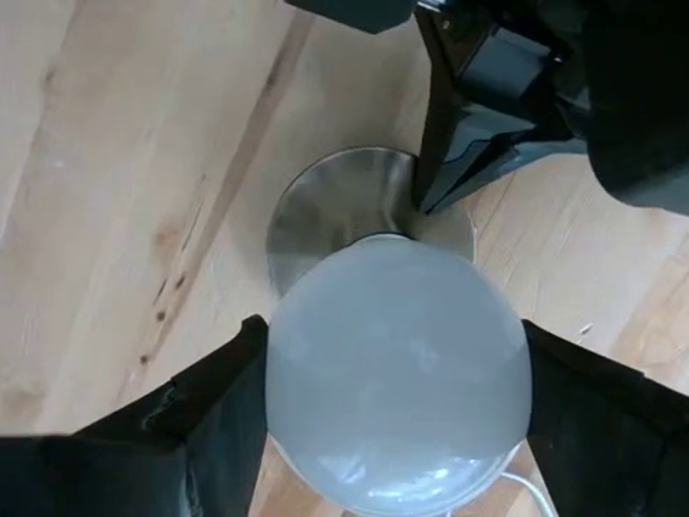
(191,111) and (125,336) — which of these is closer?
(191,111)

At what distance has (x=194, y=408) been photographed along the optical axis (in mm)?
66

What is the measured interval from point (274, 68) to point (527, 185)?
13.4 cm

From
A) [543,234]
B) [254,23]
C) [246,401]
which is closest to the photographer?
[246,401]

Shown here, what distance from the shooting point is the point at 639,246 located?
236 millimetres

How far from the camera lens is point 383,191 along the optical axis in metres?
0.23

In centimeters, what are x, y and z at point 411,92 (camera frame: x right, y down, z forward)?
(3.2, -7.8, 22.0)

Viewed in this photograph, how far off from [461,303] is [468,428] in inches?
0.93

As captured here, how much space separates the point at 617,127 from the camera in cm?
10.2

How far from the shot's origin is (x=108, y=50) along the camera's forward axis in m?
0.21

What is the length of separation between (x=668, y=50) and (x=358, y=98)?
14.2cm

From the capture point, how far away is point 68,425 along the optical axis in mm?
252

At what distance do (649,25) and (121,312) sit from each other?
0.24 m

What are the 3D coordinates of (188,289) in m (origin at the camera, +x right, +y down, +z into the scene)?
(-0.079, 0.016, 0.238)

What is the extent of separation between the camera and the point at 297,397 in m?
0.09

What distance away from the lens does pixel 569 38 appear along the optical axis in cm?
12.6

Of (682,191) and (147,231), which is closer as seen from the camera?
(682,191)

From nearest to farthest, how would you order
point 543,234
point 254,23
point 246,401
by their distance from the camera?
point 246,401 < point 254,23 < point 543,234

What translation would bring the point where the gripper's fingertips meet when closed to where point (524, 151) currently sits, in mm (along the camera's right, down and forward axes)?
(54, -58, 59)

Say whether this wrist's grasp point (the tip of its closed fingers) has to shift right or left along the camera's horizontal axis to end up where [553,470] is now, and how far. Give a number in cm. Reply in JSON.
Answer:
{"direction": "right", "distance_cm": 2.7}

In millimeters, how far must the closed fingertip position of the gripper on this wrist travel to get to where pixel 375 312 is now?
21

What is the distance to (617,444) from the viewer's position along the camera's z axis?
0.218 feet

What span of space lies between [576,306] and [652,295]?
0.04 meters

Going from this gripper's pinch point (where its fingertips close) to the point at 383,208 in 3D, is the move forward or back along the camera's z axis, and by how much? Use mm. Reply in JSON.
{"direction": "forward", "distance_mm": 119}

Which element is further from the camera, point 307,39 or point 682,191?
point 307,39

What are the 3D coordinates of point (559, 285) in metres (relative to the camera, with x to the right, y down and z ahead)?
(0.111, 0.014, 0.240)

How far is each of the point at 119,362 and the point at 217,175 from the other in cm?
11.2
